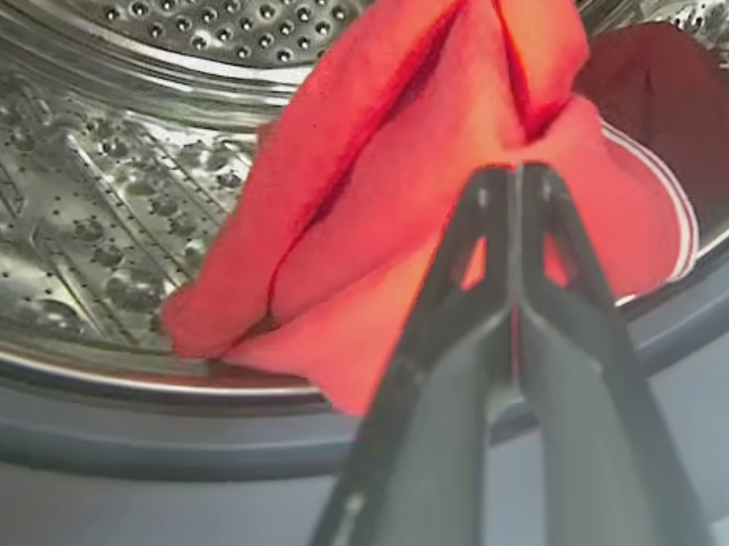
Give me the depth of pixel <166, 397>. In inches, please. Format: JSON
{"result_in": 10.4}
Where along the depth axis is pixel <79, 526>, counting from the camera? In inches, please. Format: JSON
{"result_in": 8.8}
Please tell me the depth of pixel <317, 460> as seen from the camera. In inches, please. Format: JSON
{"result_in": 10.4}
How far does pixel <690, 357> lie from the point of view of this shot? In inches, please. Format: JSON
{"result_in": 10.0}
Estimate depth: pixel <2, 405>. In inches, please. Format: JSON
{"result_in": 9.3}
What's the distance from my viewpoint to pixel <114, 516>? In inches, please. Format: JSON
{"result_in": 9.1}
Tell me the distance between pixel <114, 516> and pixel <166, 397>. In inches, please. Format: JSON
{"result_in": 1.7}
